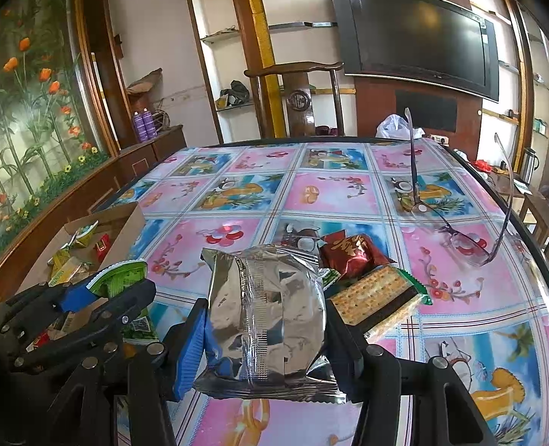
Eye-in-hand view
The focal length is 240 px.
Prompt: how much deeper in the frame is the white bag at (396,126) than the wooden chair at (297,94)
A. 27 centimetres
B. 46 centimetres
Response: A

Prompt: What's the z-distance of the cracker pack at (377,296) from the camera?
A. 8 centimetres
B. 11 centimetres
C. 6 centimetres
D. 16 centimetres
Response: D

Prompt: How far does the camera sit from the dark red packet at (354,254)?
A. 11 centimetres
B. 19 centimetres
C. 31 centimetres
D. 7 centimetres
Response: B

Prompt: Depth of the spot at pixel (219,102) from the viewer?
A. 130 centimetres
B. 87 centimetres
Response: A

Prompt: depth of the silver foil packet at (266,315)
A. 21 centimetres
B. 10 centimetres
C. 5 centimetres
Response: B

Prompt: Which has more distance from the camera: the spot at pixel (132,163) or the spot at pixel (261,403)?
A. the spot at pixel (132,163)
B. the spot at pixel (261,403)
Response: A

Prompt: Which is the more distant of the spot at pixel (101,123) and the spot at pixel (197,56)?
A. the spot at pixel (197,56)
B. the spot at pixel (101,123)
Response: A

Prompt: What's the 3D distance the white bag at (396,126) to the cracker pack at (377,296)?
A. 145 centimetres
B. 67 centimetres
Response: A

